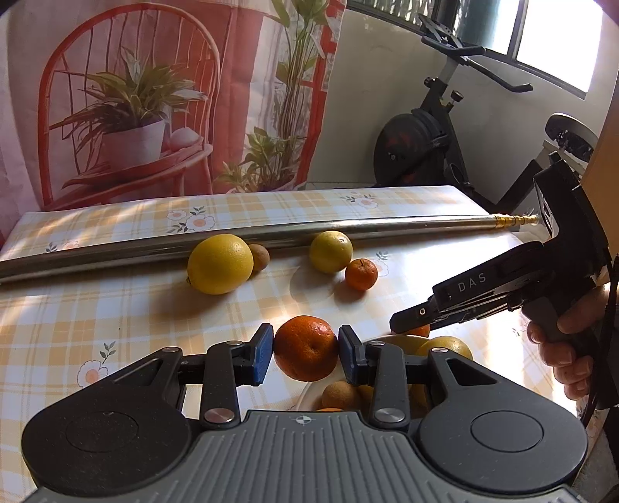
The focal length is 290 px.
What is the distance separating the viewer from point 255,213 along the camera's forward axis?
0.388 metres

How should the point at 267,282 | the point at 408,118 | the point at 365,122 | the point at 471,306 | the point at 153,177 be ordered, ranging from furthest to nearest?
the point at 365,122, the point at 408,118, the point at 153,177, the point at 267,282, the point at 471,306

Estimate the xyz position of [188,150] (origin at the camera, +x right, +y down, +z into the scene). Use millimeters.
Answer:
(-264, -254, 588)

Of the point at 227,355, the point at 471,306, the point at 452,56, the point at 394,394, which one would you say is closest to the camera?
the point at 394,394

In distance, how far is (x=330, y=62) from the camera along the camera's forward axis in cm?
81.9

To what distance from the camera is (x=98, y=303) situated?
228mm

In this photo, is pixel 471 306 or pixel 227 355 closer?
pixel 227 355

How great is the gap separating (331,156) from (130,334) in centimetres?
140.8

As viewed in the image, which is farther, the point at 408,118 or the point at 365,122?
the point at 365,122

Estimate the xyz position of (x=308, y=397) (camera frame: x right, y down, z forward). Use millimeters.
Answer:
(3, 92, 183)

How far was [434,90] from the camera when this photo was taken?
0.998 metres

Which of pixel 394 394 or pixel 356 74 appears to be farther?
pixel 356 74

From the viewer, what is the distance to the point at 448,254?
1.284 ft

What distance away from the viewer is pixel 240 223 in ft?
1.204

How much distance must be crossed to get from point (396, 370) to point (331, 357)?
0.061 m

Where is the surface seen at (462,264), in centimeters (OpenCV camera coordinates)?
(23.3, 0.3, 38.1)

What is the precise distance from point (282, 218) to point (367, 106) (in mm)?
1251

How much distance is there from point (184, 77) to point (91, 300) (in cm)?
47.8

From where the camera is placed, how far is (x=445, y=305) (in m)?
0.176

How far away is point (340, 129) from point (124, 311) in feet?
4.562

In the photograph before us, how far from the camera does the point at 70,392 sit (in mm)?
157

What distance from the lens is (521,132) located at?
893mm

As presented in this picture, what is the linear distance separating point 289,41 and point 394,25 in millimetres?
885
